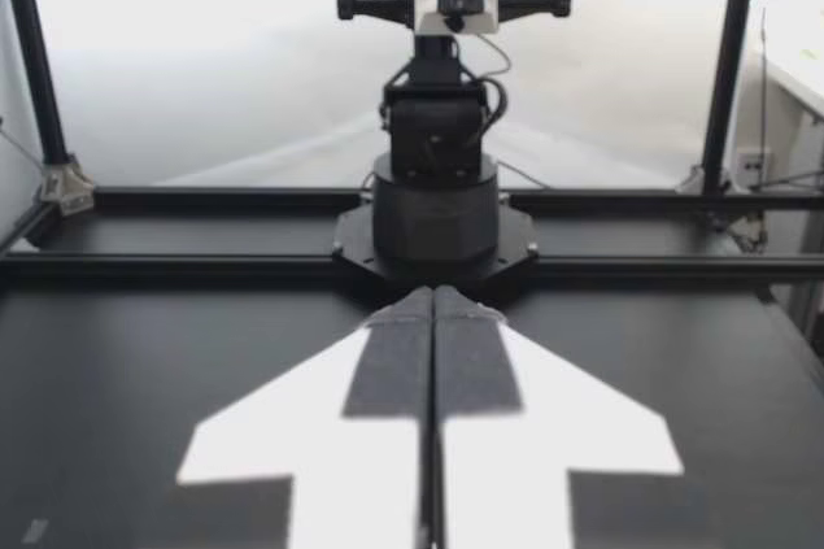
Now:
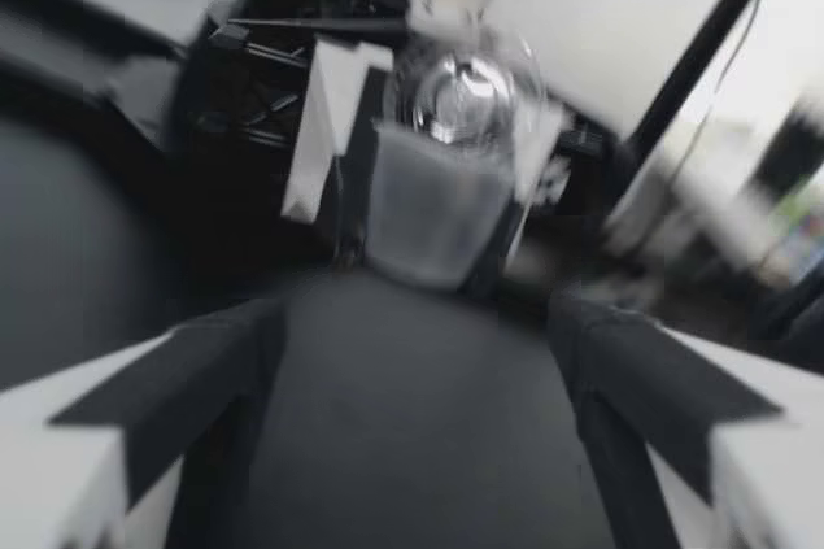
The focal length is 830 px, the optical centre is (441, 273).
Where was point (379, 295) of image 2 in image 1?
[555, 314]
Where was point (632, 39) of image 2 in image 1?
[680, 37]
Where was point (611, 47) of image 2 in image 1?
[666, 50]
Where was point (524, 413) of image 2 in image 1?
[683, 359]
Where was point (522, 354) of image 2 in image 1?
[671, 318]
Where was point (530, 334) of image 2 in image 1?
[674, 300]
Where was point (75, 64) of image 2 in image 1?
[298, 233]
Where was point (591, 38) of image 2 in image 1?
[647, 50]
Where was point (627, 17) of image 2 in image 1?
[669, 23]
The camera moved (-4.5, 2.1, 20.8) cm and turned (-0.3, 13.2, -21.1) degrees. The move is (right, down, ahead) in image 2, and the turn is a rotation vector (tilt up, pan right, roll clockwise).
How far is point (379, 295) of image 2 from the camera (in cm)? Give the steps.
In image 1: (555, 314)
Lens distortion: small
Without the rotation = (555, 314) rotated by (0.3, -13.2, 21.1) degrees = (346, 313)
Disparity in x = 346 − 379 = -33 px
Pixels from centre = 346 − 441 = -95 px
Depth = (focal length × move right − pixels from centre × move ahead) / disparity = (830 × (-4.5) − (-95) × 20.8) / (-33) = (-3735 − (-1976)) / (-33) = -1759 / (-33) = 53.3 cm
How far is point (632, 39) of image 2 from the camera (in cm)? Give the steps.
In image 1: (680, 37)
Lens distortion: small
Without the rotation = (680, 37) rotated by (0.3, -13.2, 21.1) degrees = (552, 107)
Disparity in x = 552 − 632 = -80 px
Pixels from centre = 552 − 441 = 111 px
Depth = (focal length × move right − pixels from centre × move ahead) / disparity = (830 × (-4.5) − 111 × 20.8) / (-80) = (-3735 − 2308.8) / (-80) = -6043.8 / (-80) = 75.5 cm
